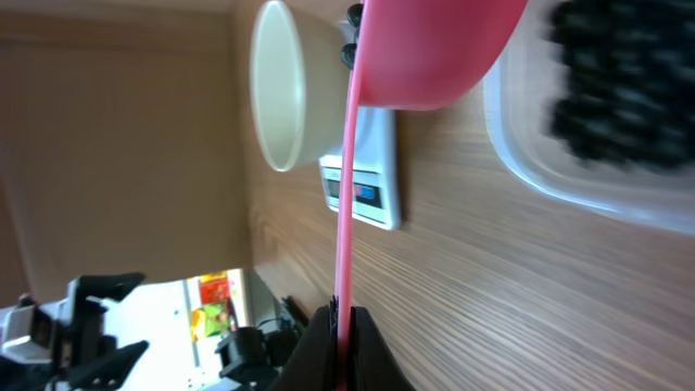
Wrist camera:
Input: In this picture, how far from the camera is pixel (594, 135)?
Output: 14.4 cm
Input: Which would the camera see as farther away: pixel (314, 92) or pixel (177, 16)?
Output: Pixel (177, 16)
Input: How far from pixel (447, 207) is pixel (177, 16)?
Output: 100.7 cm
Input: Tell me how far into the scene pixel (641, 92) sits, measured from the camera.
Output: 13.0 cm
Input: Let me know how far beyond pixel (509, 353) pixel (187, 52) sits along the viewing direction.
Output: 73.4 cm
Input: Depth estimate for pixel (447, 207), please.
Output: 30.4 cm
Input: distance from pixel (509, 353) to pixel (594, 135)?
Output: 18.9 cm
